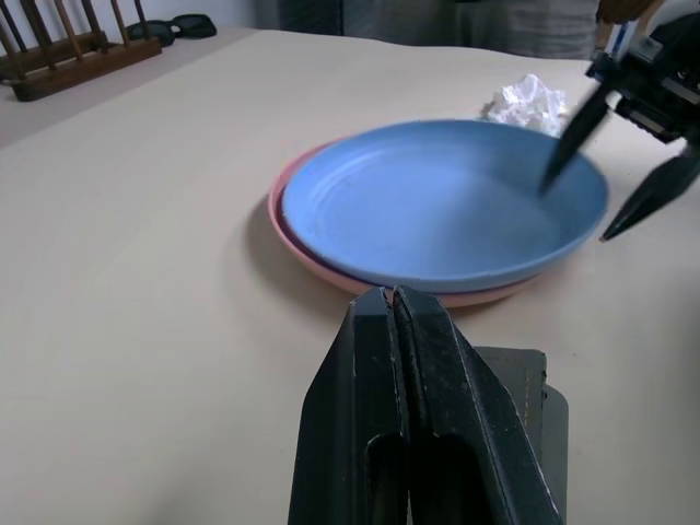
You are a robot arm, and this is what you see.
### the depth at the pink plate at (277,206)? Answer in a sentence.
The pink plate at (277,206) appears at a camera distance of 11.2 inches.

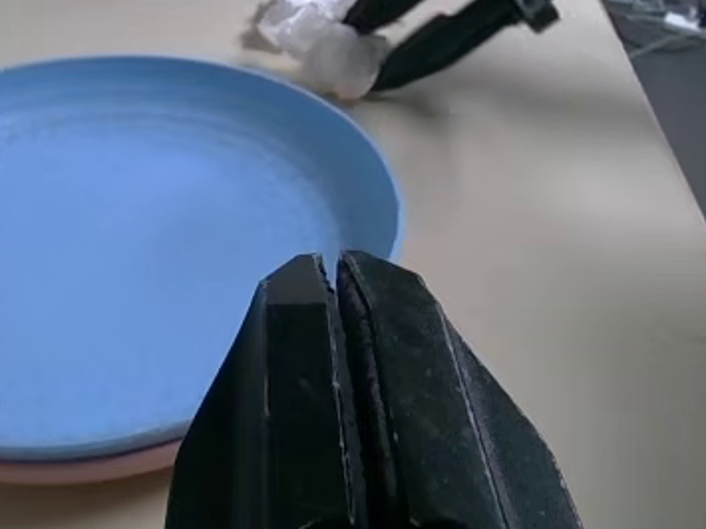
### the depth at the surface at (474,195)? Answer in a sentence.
The surface at (474,195) appears at a camera distance of 12.5 inches.

